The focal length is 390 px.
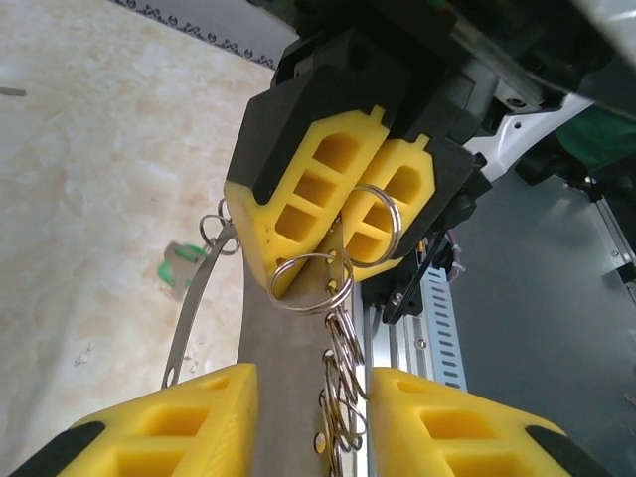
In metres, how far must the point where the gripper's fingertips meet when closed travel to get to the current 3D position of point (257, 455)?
0.03

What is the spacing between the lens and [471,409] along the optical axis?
70mm

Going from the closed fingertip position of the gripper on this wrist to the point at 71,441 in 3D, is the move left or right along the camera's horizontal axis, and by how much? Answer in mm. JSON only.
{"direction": "left", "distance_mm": 37}

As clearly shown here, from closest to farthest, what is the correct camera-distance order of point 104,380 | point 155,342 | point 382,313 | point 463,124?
point 463,124
point 104,380
point 155,342
point 382,313

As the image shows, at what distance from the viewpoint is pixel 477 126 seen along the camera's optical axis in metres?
0.11

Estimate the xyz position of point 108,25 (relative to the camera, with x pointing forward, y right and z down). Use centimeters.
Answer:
(47.0, -24.7, -26.4)

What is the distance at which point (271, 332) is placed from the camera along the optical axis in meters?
0.12

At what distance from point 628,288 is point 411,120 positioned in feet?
2.45

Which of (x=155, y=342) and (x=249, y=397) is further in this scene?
(x=155, y=342)

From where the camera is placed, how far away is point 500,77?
0.11m

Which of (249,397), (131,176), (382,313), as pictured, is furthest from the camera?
(382,313)

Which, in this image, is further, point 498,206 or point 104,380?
point 498,206

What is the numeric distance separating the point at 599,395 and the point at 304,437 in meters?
0.54

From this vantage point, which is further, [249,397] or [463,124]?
[463,124]

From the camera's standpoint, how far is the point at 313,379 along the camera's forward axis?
0.10 metres

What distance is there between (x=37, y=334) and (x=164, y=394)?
0.26 metres

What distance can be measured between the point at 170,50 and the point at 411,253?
0.39 metres

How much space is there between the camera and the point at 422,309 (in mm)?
421

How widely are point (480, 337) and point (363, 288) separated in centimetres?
15.5

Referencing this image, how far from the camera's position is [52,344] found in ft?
0.89

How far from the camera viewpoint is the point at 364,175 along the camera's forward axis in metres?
0.11

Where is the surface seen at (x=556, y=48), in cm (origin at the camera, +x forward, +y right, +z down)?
(7.2, 4.6, -3.6)

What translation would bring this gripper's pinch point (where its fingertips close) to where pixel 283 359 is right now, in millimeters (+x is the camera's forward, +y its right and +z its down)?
(15, -9, -2)

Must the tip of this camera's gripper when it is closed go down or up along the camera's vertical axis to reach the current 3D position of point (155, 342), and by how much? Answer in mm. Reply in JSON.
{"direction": "down", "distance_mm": 43}

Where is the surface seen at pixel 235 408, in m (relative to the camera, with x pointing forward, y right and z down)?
(0.070, -0.014, 0.030)

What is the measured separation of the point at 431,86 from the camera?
0.10 m

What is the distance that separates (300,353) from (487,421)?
0.05 metres
